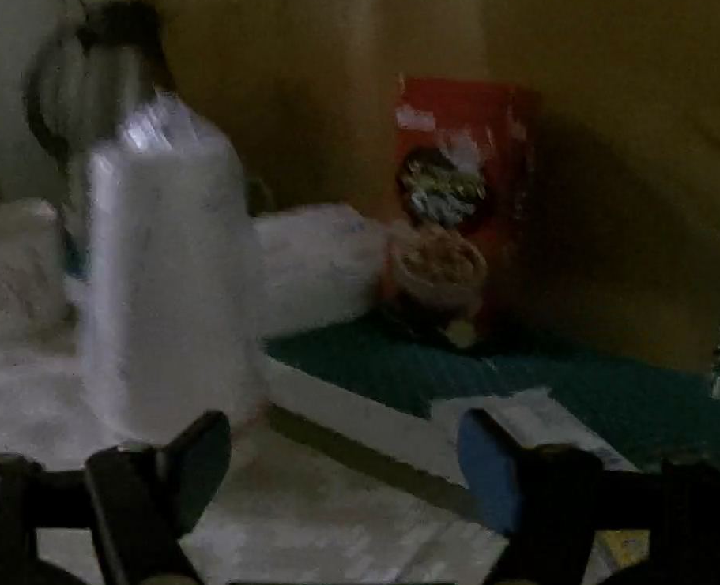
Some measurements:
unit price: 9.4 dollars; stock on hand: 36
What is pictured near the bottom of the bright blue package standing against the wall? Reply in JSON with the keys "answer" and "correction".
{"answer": "a bowl of food", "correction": "the package is red, not bright blue"}
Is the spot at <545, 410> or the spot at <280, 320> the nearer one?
Closer: the spot at <545, 410>
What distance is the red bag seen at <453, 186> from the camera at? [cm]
Close to 35.8 cm.
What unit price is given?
The unit price given is 9.4 dollars.
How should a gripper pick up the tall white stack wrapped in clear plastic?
Grip it gently around its sides and keep it upright so that it isn't crushed or tipped over.
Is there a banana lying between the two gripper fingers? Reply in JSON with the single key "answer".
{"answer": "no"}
